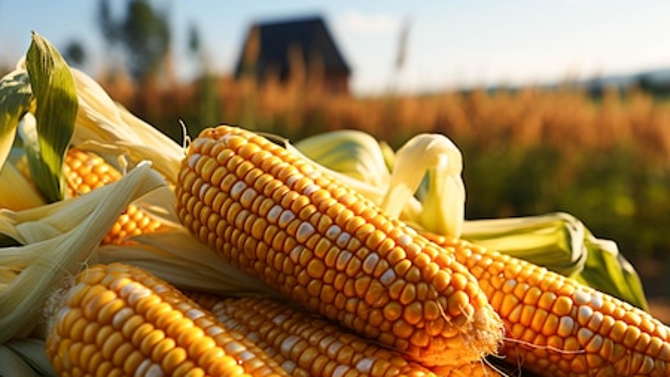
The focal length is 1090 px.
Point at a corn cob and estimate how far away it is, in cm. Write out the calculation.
Location: (331, 249)
Edges: (185, 160), (495, 347)
Apparent size = sqrt((495 - 185)^2 + (347 - 160)^2) = 362 px
Physical size ≈ 15.5 cm
Depth = focal length * physical size / apparent size = 1090 * 15.5 / 362 = 46.7 cm
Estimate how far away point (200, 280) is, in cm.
52.3
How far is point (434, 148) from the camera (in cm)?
54.7
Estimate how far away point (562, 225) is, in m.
0.610
